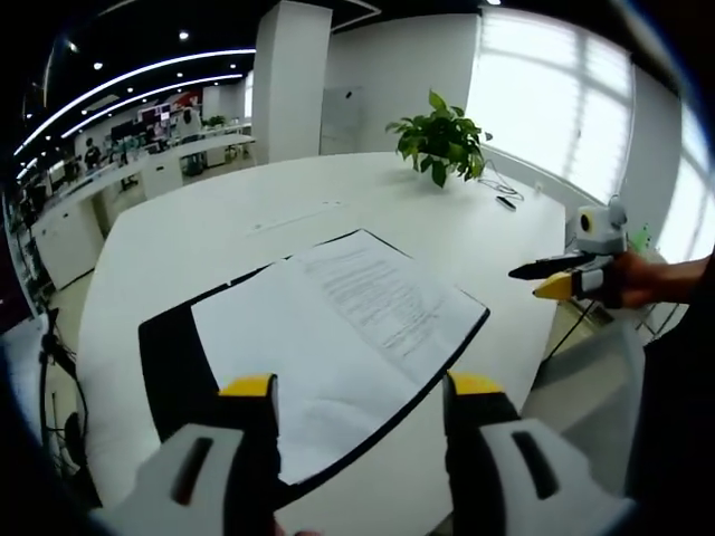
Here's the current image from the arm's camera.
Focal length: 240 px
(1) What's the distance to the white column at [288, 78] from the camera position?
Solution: Somewhere near 197.1 cm.
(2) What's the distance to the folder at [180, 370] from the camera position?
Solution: Somewhere near 21.5 cm.
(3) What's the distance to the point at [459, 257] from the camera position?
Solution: Somewhere near 47.8 cm.
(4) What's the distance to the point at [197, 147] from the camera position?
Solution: Somewhere near 173.7 cm.
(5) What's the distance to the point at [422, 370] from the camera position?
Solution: Somewhere near 25.5 cm.
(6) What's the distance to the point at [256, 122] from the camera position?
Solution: Somewhere near 235.0 cm.
